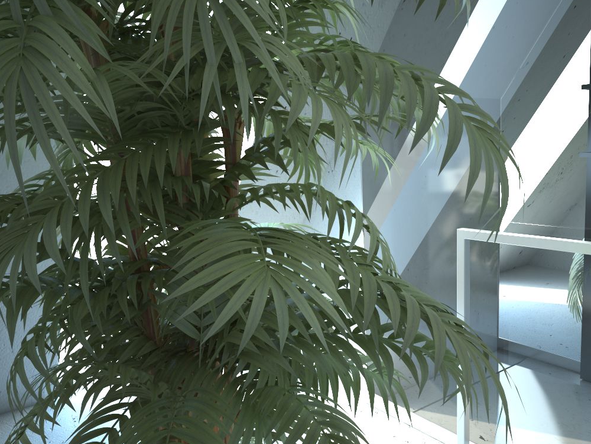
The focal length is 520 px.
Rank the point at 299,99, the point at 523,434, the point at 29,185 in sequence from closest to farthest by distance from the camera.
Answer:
the point at 299,99 < the point at 29,185 < the point at 523,434

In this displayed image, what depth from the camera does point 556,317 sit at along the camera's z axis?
62.6 inches

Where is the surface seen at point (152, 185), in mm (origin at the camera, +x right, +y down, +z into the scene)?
(-196, -51, 721)

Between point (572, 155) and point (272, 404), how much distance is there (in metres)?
1.24

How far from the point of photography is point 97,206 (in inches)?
30.9

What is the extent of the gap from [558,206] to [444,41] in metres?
0.69

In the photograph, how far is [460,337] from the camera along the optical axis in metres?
0.61

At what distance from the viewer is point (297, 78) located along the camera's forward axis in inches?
24.5

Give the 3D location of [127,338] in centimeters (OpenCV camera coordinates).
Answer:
(-25, 17, 79)

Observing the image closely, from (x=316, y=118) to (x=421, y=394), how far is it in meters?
1.82

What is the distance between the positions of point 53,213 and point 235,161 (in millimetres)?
304

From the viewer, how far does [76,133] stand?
0.72m

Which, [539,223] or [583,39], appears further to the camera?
[539,223]

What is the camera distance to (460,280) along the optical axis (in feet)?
5.61

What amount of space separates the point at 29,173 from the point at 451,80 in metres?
1.43

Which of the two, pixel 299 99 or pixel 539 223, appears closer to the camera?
pixel 299 99

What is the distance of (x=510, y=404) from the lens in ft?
5.76

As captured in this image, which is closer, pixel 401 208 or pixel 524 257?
pixel 524 257

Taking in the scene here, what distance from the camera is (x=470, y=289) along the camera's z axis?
1834mm

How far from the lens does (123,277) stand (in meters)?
0.78

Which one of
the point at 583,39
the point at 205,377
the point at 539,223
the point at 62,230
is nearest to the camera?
the point at 62,230

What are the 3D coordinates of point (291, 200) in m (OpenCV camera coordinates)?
(-0.01, -0.04, 0.89)

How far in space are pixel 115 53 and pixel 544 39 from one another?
1255mm
